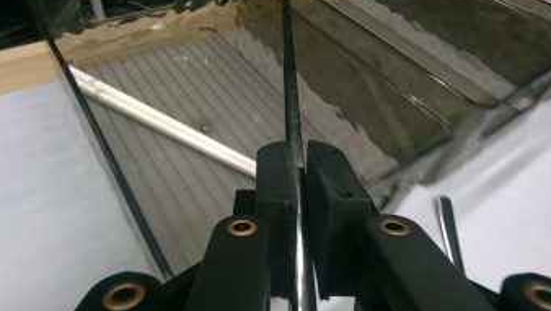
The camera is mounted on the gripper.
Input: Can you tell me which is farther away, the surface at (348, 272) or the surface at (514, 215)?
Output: the surface at (514, 215)
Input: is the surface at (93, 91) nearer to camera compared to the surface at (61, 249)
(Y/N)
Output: N
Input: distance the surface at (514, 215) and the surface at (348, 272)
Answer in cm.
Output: 22.9 centimetres
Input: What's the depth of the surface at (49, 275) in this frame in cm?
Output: 18.6 centimetres
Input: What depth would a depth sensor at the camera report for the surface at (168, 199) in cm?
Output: 22.3 centimetres
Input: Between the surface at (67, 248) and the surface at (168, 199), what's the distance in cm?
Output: 6.2 centimetres
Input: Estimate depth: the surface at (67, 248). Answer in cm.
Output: 19.6 centimetres
